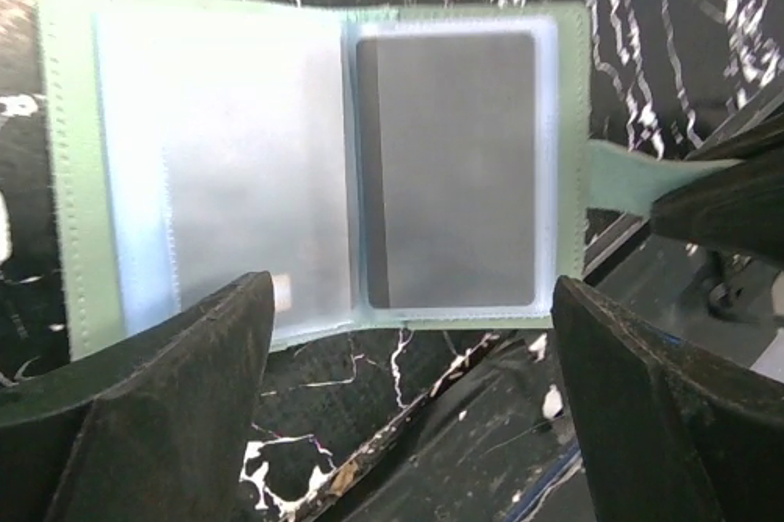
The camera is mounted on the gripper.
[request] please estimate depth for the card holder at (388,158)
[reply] 0.190 m
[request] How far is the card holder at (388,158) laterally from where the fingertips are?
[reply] 0.008 m left
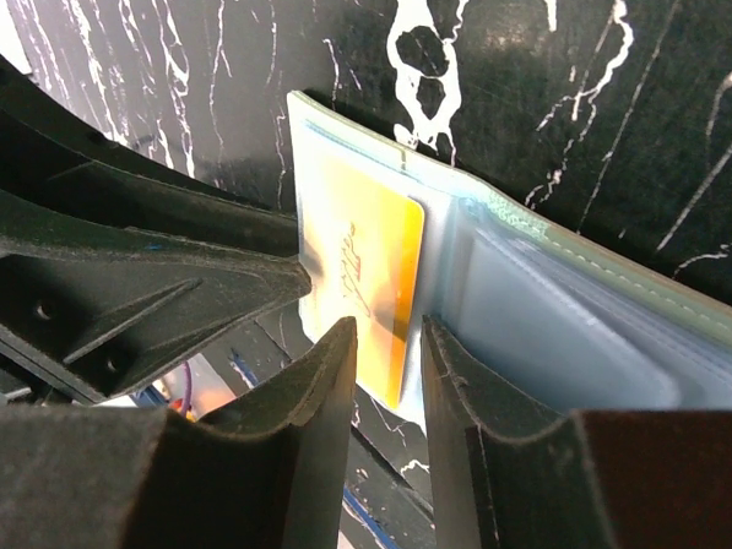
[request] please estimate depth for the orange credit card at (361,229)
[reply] 0.153 m
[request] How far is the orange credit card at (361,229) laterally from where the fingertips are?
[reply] 0.009 m left
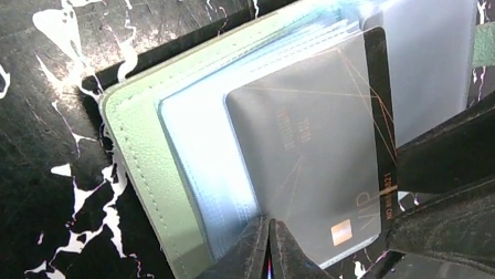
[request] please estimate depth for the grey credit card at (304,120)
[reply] 0.134 m
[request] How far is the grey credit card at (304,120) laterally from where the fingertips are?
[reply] 0.012 m right
